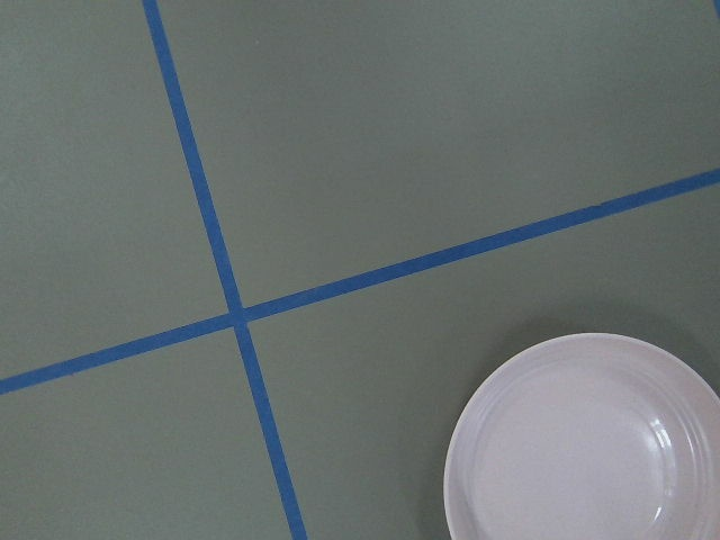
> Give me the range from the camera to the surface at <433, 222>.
About 376 millimetres from the camera.
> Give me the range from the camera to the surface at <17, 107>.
About 380 millimetres from the camera.
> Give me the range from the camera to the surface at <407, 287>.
About 373 millimetres from the camera.
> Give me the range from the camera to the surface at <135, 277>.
About 373 millimetres from the camera.
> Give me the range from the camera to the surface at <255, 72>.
About 382 millimetres from the camera.
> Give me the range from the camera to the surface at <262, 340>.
About 371 millimetres from the camera.
